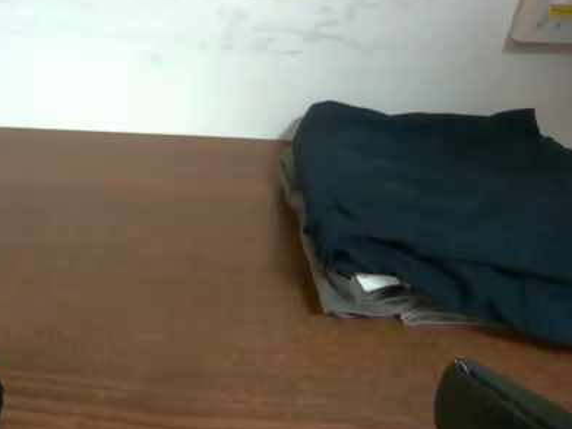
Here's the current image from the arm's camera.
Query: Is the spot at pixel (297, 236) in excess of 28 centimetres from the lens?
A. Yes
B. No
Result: A
